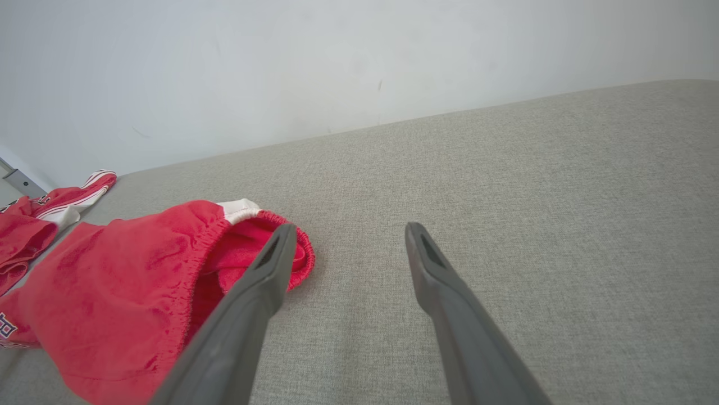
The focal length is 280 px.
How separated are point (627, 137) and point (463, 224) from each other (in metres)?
0.173

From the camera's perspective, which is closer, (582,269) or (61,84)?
(582,269)

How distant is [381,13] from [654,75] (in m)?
0.425

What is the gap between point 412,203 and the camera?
0.737 ft

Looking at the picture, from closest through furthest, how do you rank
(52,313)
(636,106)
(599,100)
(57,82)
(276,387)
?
(276,387)
(52,313)
(636,106)
(599,100)
(57,82)

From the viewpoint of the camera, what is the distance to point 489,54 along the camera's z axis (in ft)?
1.350

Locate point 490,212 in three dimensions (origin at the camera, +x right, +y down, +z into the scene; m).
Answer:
(0.096, 0.008, 0.199)

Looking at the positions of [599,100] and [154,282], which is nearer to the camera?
[154,282]

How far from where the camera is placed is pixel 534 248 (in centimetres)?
17.1

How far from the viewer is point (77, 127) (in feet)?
2.040

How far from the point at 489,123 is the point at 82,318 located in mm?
386

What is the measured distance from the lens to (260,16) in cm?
42.1

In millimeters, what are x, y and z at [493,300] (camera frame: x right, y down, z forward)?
(77, 56, 155)

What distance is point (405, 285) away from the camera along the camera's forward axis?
0.573 ft

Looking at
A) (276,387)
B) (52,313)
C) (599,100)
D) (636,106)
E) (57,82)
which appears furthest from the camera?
(57,82)

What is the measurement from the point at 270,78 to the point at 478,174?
41.1cm

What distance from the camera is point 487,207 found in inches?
7.98

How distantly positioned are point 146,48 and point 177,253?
1.665 ft

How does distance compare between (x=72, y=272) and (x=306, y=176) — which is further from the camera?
(x=306, y=176)

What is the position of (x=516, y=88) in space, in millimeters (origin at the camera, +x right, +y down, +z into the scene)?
(256, -183, 438)

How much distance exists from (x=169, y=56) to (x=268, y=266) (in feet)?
1.897

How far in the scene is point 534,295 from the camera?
0.498ft

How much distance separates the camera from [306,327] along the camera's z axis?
0.172 metres
